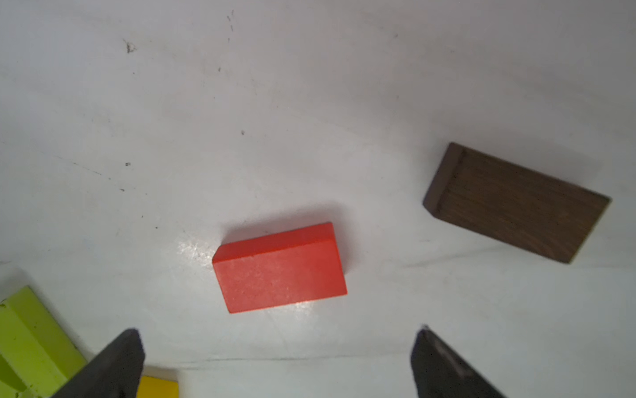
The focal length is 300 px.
**Distance of the spot at pixel (510,237) from the lens (mm)?**
approx. 138 mm

**Looking at this photo, what's the depth of the spot at pixel (192,53) (mm)?**
approx. 124 mm

**Out of the spot at pixel (152,377) and the spot at pixel (506,174), which one is the farther away?**
the spot at pixel (152,377)

**Along the viewing direction, how far away is the brown block at pixel (516,203) (mm)?**
approx. 133 mm

**How far is the spot at pixel (3,327) from the brown block at pixel (516,203) (mm)?**
approx. 269 mm

**what is distance of the spot at pixel (3,327) to the camera
(Unit: mm)**
approx. 151 mm

**camera to the spot at pixel (63,262) distance pls
(Unit: mm)**
approx. 156 mm

